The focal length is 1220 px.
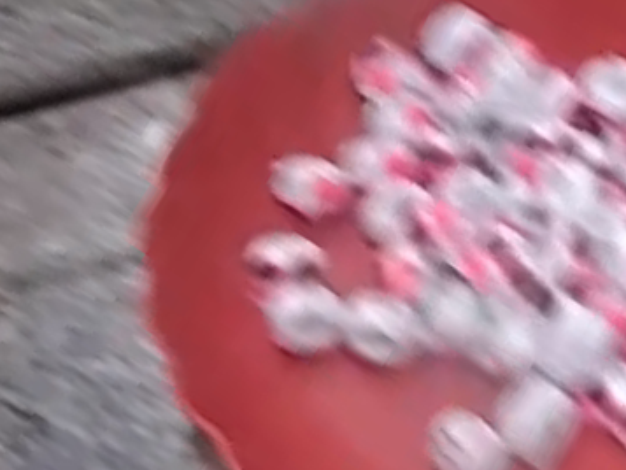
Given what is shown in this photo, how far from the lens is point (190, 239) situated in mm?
423

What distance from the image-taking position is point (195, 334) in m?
0.40

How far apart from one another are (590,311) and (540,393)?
1.24 inches

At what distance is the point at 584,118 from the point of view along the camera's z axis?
45.7 centimetres

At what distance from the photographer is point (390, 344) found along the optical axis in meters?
0.41

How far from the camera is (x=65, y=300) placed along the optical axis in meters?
0.45

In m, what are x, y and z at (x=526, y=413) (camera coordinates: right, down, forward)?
(0.069, 0.057, 0.389)

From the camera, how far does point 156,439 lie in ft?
1.36

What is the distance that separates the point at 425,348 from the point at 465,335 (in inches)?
0.65

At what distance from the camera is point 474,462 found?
38.2cm

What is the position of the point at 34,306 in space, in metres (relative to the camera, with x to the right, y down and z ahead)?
(-0.101, 0.026, 0.453)

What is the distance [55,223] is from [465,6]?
7.01 inches

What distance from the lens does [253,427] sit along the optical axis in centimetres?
37.6

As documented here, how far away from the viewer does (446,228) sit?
1.347ft

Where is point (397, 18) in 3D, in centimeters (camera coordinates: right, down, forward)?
(3.3, -8.4, 46.6)
